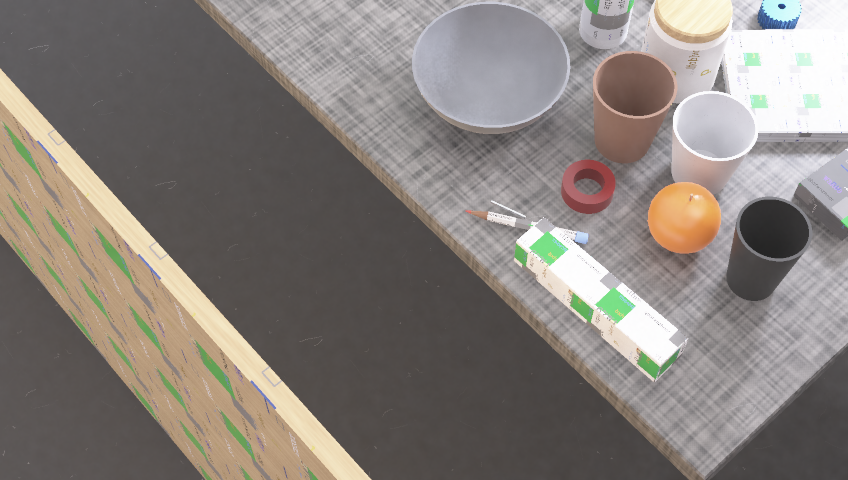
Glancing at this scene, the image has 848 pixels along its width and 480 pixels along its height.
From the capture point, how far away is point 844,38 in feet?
4.624

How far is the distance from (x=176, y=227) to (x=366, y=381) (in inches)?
15.78

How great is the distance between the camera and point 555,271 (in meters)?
1.238

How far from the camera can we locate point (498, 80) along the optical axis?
1399 mm

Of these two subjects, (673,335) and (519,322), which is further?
(519,322)

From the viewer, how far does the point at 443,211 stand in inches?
51.98

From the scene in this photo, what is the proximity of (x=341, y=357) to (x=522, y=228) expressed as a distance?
2.178 feet

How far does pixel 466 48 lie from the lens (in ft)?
4.610

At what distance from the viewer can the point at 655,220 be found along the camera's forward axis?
1260mm

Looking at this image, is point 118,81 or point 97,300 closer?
point 97,300

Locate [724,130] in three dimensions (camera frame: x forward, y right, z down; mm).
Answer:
(1320, 308, -112)

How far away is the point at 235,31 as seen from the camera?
1449mm

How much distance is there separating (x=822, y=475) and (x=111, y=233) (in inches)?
43.99

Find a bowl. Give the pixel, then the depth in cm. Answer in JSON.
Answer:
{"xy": [490, 67], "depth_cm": 140.7}

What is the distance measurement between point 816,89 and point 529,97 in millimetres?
306

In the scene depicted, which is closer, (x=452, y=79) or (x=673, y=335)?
(x=673, y=335)

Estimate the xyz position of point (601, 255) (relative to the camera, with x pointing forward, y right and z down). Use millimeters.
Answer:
(1294, 178, 16)

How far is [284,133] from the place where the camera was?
2.103 meters
